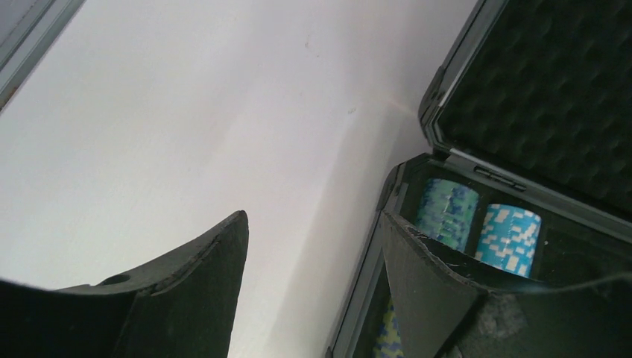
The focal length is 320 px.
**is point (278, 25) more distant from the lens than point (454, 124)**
yes

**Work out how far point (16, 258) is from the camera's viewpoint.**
235 mm

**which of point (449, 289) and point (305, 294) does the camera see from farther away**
point (305, 294)

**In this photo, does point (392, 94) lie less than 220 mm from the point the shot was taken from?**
no

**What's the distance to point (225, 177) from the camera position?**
262 mm

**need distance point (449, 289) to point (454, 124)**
173 mm

